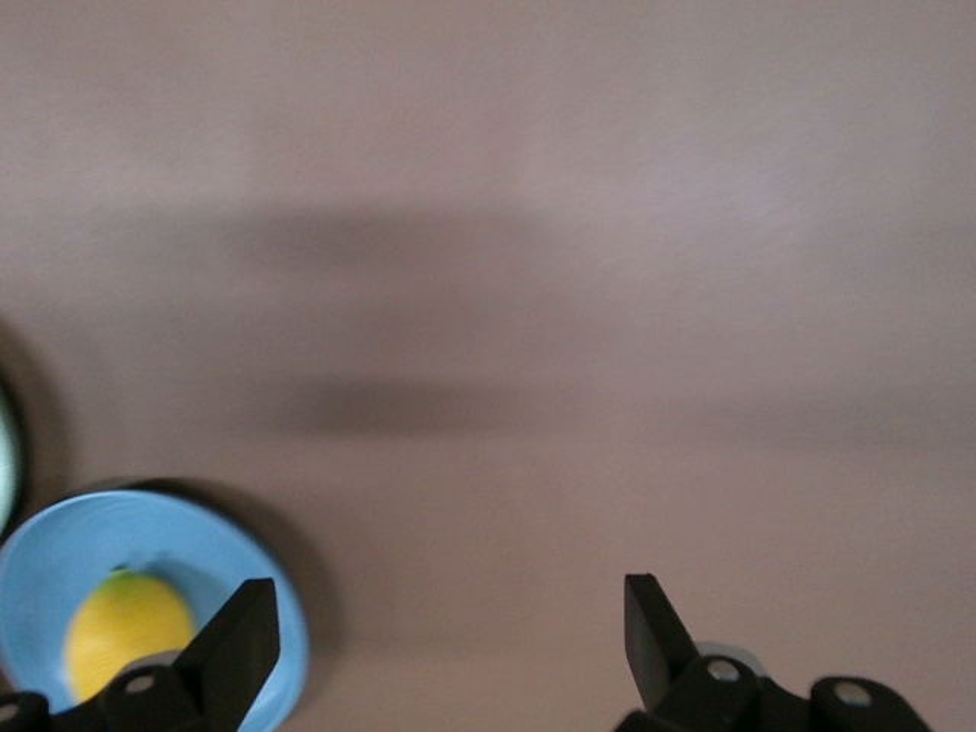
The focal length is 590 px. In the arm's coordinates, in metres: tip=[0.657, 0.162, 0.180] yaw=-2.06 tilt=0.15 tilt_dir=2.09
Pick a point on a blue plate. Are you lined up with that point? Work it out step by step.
Blue plate: at (66, 549)
Where the gripper would land: (494, 394)
Error right in the image ≈ -0.276 m
Error up in the image ≈ -0.101 m
Image right, in the arm's axes = (cos(yaw), sin(yaw)) = (cos(-2.06), sin(-2.06)) = (-0.470, -0.883)
Image up, in the arm's axes = (-sin(yaw), cos(yaw)) = (0.883, -0.470)
Move = error right × image right + error up × image up = -0.276 × (-0.470, -0.883) + (-0.101) × (0.883, -0.470) = (0.041, 0.291) m
Goal = tip + move = (0.657, 0.162) + (0.041, 0.291) = (0.698, 0.453) m
Length of the move = √(0.041² + 0.291²) = 0.294 m
Lined up (within 0.02 m)? 0.294 ≥ 0.02, so no
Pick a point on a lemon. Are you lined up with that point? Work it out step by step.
Lemon: at (133, 616)
Where the gripper would land: (494, 394)
Error right in the image ≈ -0.210 m
Error up in the image ≈ -0.123 m
Image right, in the arm's axes = (cos(yaw), sin(yaw)) = (cos(-2.06), sin(-2.06)) = (-0.470, -0.883)
Image up, in the arm's axes = (-sin(yaw), cos(yaw)) = (0.883, -0.470)
Move = error right × image right + error up × image up = -0.210 × (-0.470, -0.883) + (-0.123) × (0.883, -0.470) = (-0.010, 0.243) m
Goal = tip + move = (0.657, 0.162) + (-0.010, 0.243) = (0.647, 0.405) m
Length of the move = √((-0.010)² + 0.243²) = 0.243 m
Lined up (within 0.02 m)? 0.243 ≥ 0.02, so no
